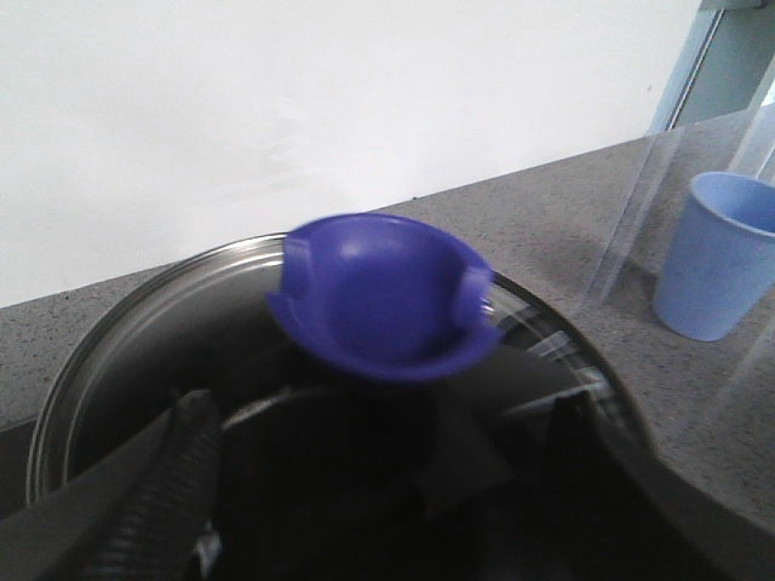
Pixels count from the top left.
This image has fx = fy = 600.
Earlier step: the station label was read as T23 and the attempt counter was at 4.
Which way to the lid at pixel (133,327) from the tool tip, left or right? Left
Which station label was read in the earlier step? Station label T23
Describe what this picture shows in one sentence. A purple-blue bowl-shaped object is seen above a dark, round, shiny item with a metallic rim, with a light blue cup on a speckled grey counter and dark gripper fingers at the bottom.
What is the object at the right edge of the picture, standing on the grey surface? It is a light blue cup.
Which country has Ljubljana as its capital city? Ljubljana is the capital of Slovenia.
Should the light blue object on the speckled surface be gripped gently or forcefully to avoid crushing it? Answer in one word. Gently
